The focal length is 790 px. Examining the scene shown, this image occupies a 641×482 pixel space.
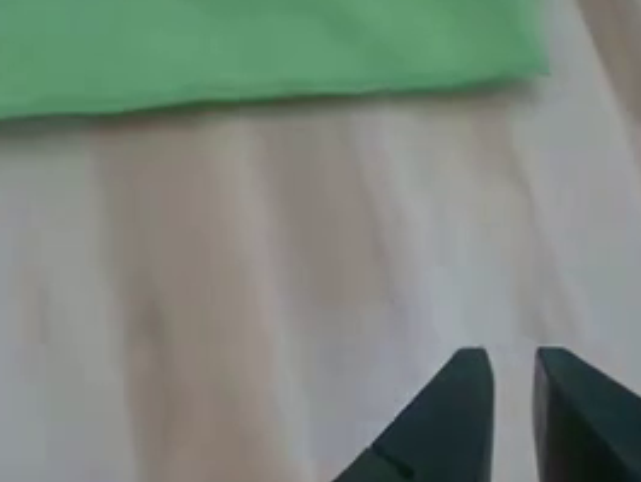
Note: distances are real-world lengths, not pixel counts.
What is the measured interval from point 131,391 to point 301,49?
0.117 meters

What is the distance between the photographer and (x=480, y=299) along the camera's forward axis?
235mm

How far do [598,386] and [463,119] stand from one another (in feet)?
0.593

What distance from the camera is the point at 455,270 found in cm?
23.7

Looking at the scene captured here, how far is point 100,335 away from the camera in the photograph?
21.7 cm

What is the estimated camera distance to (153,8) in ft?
0.825

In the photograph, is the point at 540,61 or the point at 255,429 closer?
the point at 255,429

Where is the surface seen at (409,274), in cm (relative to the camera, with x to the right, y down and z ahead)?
(2.8, 1.0, 23.5)

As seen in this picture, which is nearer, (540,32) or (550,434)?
(550,434)

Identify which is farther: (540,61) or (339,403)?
(540,61)

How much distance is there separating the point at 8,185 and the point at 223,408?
0.280 ft

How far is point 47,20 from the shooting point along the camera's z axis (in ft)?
0.802

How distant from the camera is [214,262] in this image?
228 mm

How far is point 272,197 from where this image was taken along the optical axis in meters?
0.237

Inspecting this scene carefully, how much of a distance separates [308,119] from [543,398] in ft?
0.545

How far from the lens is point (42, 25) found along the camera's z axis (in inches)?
9.60

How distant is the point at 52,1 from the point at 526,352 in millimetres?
177

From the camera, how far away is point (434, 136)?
0.831 feet

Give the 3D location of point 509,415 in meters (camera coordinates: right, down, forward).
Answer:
(0.056, 0.051, 0.224)

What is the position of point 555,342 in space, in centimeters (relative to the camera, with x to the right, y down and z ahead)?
(7.3, 3.1, 23.4)

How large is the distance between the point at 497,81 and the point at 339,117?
2.29 inches

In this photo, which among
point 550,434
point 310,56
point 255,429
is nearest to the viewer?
point 550,434

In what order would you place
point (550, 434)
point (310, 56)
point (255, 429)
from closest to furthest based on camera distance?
point (550, 434) → point (255, 429) → point (310, 56)
